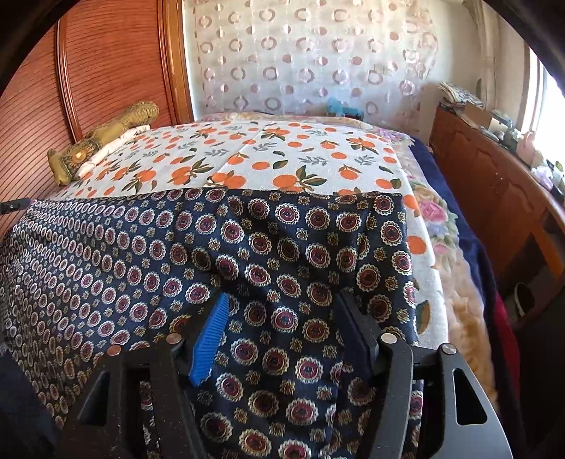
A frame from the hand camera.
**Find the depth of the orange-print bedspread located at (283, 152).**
Approx. 27.7 centimetres

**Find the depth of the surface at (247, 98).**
Approx. 175.1 centimetres

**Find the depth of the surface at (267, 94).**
Approx. 169.3 centimetres

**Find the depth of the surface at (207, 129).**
Approx. 36.2 centimetres

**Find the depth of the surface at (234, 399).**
Approx. 8.6 centimetres

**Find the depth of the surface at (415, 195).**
Approx. 65.4 centimetres

